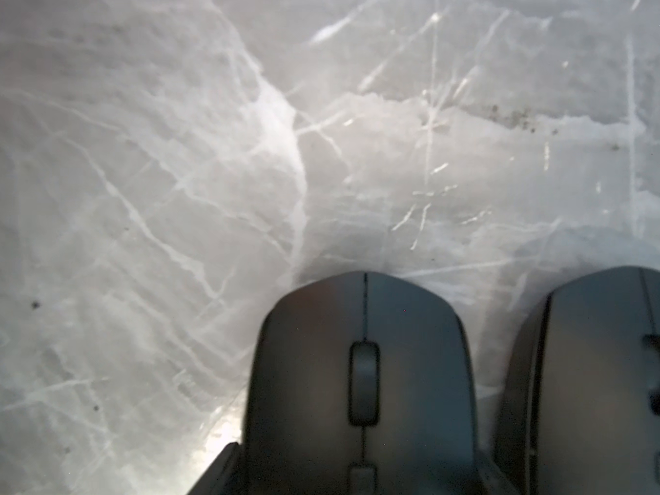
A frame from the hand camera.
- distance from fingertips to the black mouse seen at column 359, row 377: 3.3 centimetres
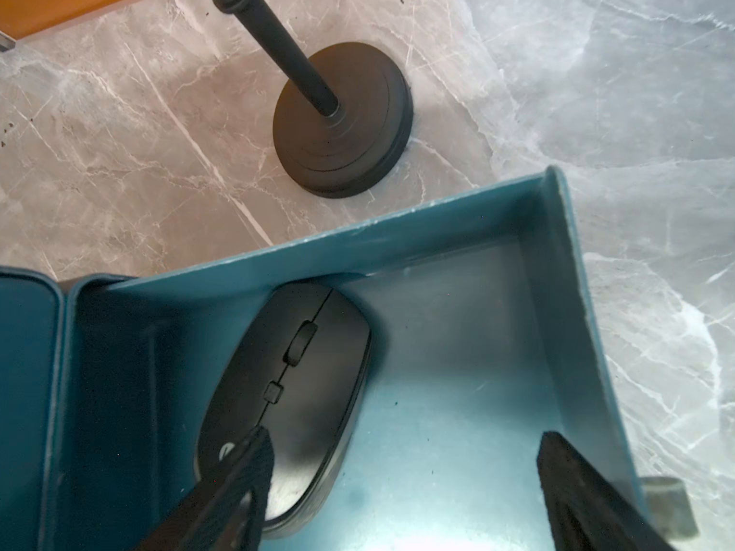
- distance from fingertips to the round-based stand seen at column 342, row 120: 21.5 centimetres
